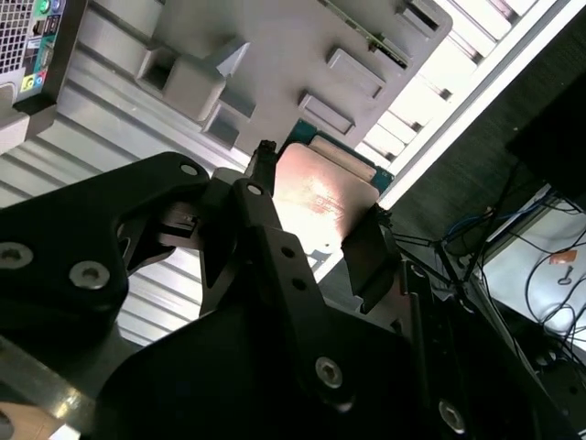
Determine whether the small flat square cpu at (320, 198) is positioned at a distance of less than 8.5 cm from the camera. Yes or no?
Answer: No
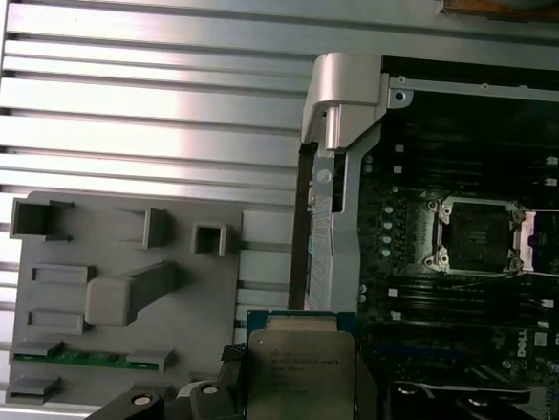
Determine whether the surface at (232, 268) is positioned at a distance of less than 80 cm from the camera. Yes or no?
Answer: Yes
